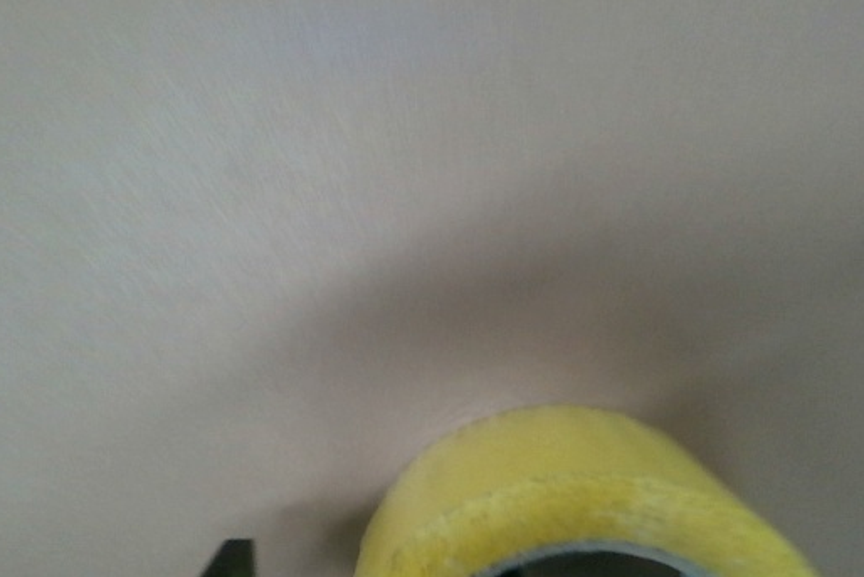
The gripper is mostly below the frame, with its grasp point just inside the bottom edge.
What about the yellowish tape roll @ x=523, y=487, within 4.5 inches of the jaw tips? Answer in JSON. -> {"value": true}
